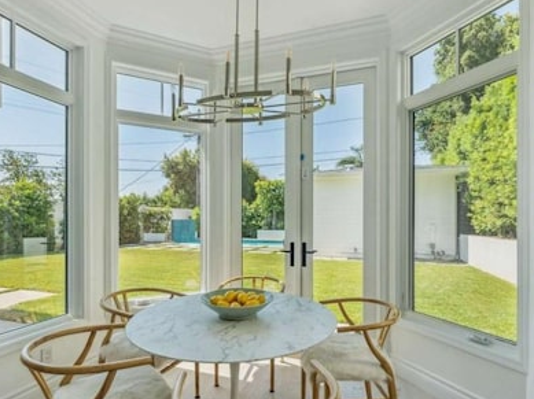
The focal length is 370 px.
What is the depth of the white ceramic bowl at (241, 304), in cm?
188.1
